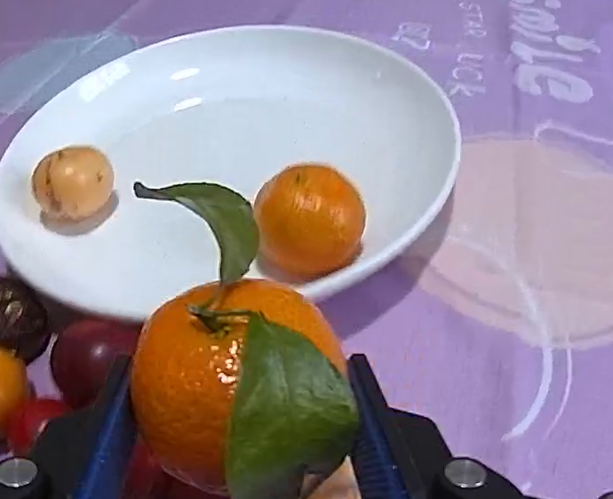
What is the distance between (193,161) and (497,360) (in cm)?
19.9

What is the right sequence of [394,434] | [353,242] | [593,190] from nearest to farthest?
[394,434], [353,242], [593,190]

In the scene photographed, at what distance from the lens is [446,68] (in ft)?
1.281

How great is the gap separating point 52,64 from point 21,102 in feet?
0.227

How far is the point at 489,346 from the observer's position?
22.2cm

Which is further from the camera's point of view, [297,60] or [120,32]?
[120,32]

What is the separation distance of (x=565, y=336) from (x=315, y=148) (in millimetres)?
171

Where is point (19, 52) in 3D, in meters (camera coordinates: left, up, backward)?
(0.296, 0.208, -0.488)

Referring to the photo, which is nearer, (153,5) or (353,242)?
(353,242)

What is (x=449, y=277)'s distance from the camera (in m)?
0.250

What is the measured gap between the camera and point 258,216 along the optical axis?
22.8 cm

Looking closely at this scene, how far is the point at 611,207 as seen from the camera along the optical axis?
276mm

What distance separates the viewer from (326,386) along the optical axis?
94 millimetres

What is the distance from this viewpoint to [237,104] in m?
0.351

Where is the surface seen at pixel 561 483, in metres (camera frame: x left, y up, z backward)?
(-0.099, -0.087, -0.177)

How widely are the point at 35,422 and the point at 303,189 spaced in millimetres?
138

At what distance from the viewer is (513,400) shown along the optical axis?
203mm

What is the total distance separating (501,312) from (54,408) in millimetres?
190

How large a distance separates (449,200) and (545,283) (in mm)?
71

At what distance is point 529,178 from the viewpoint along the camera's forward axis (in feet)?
0.972

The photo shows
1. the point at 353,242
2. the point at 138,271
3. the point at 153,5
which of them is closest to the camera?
the point at 353,242

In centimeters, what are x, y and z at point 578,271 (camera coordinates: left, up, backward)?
(-13.5, -1.1, -24.6)

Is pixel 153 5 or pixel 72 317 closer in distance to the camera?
pixel 72 317
